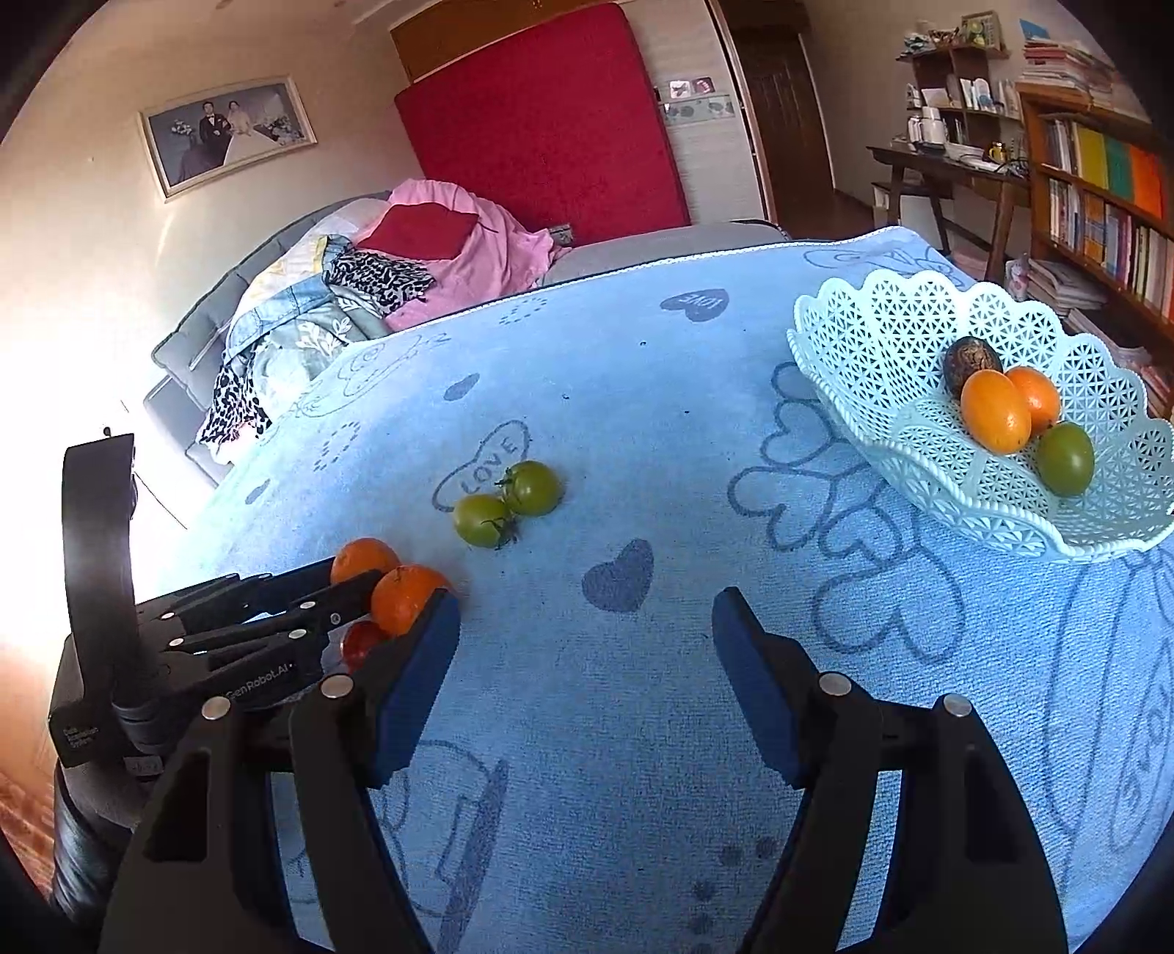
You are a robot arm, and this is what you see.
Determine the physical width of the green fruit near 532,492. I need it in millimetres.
Best guess: 28 mm.
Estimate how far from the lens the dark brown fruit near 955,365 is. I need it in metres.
Estimated at 0.177 m.
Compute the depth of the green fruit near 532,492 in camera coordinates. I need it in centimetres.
Around 21.6 cm.
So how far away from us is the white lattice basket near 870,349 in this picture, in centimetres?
20.6 cm or so.
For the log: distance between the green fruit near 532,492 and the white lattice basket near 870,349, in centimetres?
Roughly 20.0 cm in a straight line.
